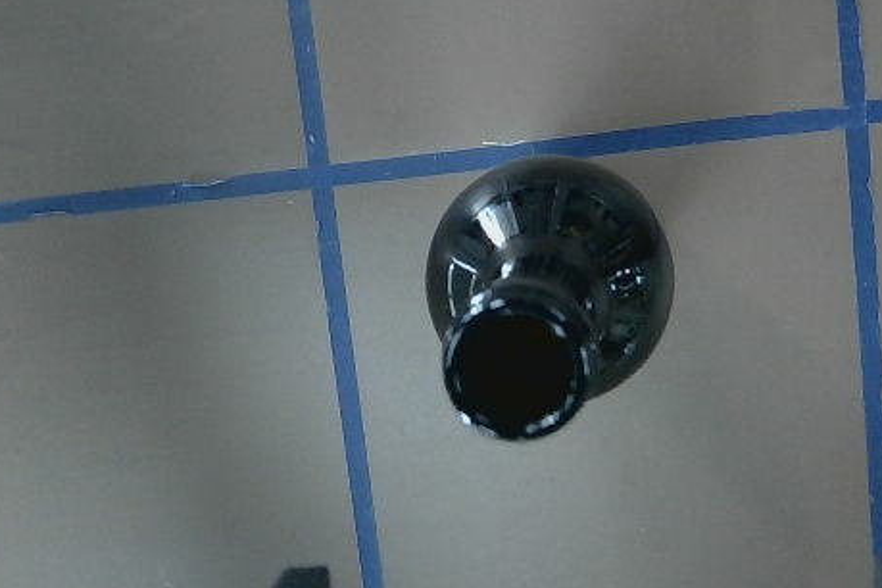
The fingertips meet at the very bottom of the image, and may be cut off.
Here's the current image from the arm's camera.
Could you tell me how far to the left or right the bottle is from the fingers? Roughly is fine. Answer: 8 millimetres to the left
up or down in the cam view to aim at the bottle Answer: Up
